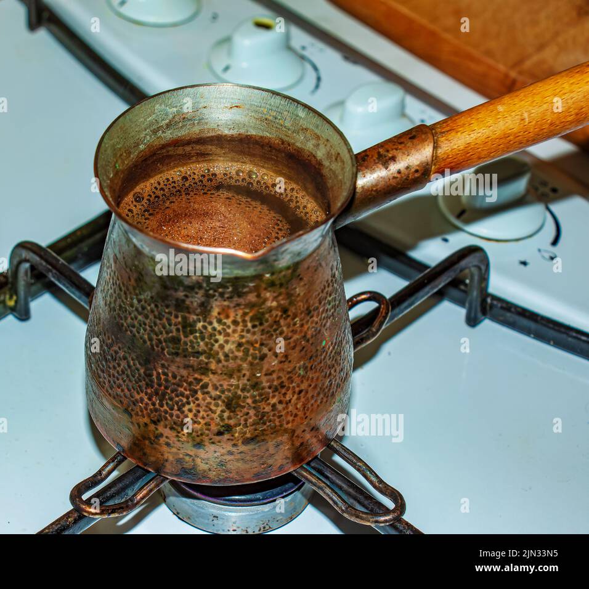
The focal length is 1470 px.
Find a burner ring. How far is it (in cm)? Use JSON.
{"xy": [237, 505], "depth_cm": 52.4}
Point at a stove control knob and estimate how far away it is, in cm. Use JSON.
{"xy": [493, 200], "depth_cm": 62.4}
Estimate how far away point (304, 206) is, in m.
0.486
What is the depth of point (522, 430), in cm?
56.9
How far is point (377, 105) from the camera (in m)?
0.623
